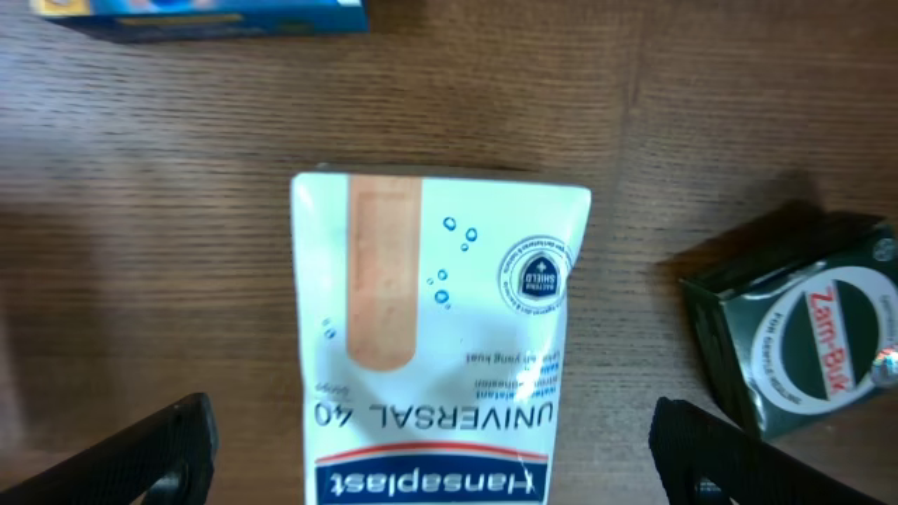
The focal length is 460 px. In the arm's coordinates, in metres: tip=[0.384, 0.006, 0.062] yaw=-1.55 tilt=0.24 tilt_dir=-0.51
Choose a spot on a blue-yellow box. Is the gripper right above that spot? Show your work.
Blue-yellow box: at (310, 20)
Going straight down, the gripper lands at: (430, 349)
Gap right in the image ≈ -0.032 m
Gap up in the image ≈ 0.091 m
Image right, in the arm's axes = (cos(yaw), sin(yaw)) = (cos(-1.55), sin(-1.55)) = (0.021, -1.000)
Image up, in the arm's axes = (-sin(yaw), cos(yaw)) = (1.000, 0.021)
Move = gap right × image right + gap up × image up = -0.032 × (0.021, -1.000) + 0.091 × (1.000, 0.021) = (0.090, 0.034) m
Target = tip + move = (0.384, 0.006) + (0.090, 0.034) = (0.474, 0.040) m
Length of the move = √(0.090² + 0.034²) = 0.096 m
Lined up (within 0.02 m)? 0.096 ≥ 0.02, so no
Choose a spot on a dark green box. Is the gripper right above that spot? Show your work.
Dark green box: at (793, 307)
Going straight down, the gripper lands at: (430, 349)
Gap right in the image ≈ 0.124 m
Gap up in the image ≈ 0.002 m
Image right, in the arm's axes = (cos(yaw), sin(yaw)) = (cos(-1.55), sin(-1.55)) = (0.021, -1.000)
Image up, in the arm's axes = (-sin(yaw), cos(yaw)) = (1.000, 0.021)
Move = gap right × image right + gap up × image up = 0.124 × (0.021, -1.000) + 0.002 × (1.000, 0.021) = (0.005, -0.124) m
Target = tip + move = (0.384, 0.006) + (0.005, -0.124) = (0.389, -0.118) m
Length of the move = √(0.005² + (-0.124)²) = 0.124 m
Lined up (within 0.02 m)? 0.124 ≥ 0.02, so no
